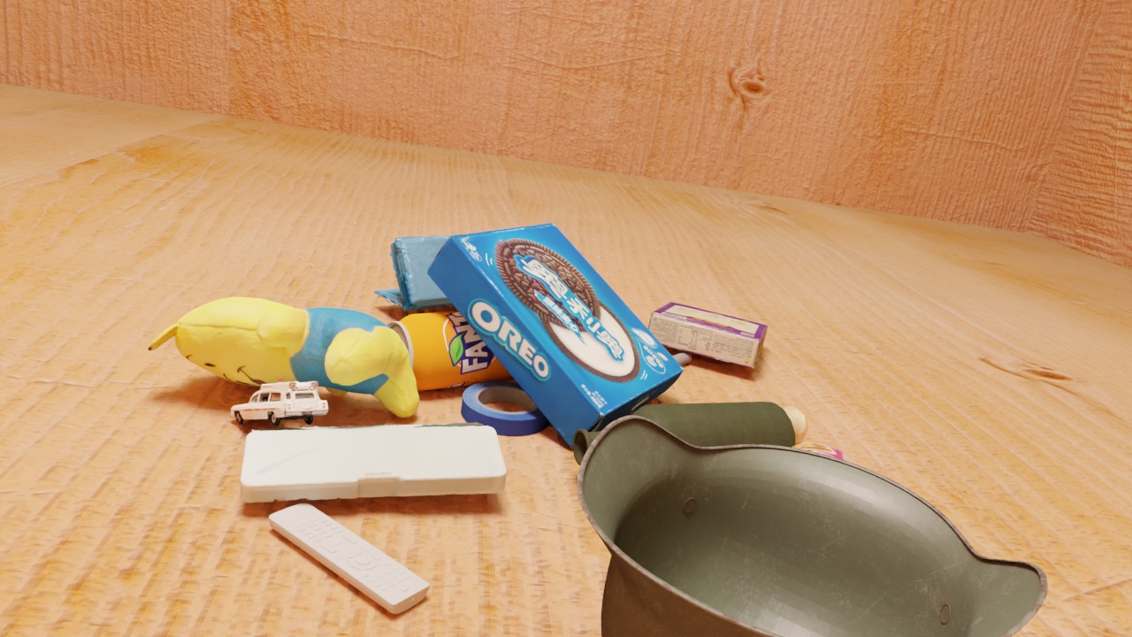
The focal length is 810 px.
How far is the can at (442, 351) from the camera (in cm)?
85.7
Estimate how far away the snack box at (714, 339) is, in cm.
109.0
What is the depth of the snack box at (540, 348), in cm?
85.6
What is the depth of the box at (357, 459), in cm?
66.0
